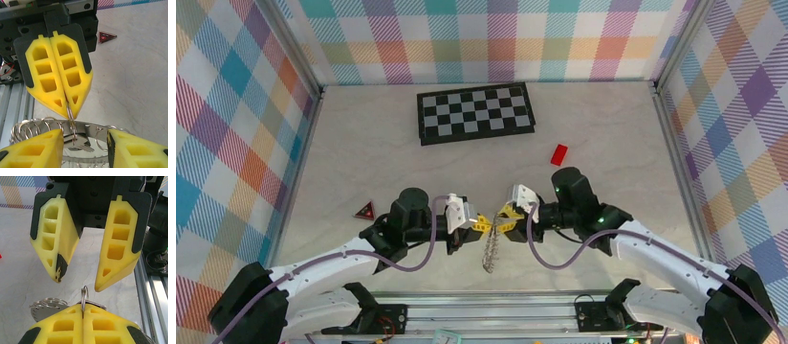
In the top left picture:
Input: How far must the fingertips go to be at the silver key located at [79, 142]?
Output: 2.2cm
